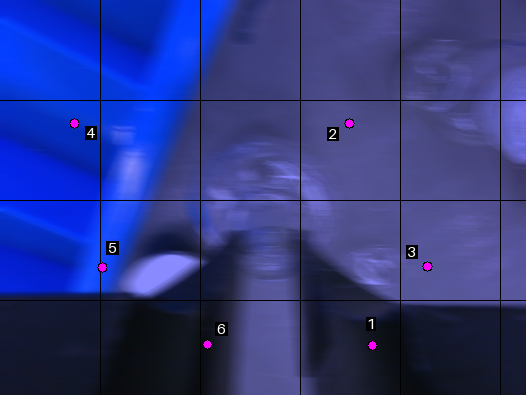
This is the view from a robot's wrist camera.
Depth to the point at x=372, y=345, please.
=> around 4.3 cm
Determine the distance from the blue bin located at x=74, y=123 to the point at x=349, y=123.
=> around 16.8 cm
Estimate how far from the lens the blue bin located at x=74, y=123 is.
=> around 19.3 cm
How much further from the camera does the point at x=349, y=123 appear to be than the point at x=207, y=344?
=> around 13.6 cm
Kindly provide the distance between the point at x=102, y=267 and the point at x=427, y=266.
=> around 22.7 cm
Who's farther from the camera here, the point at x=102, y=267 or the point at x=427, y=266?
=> the point at x=427, y=266
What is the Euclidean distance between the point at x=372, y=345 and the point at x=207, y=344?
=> around 3.4 cm
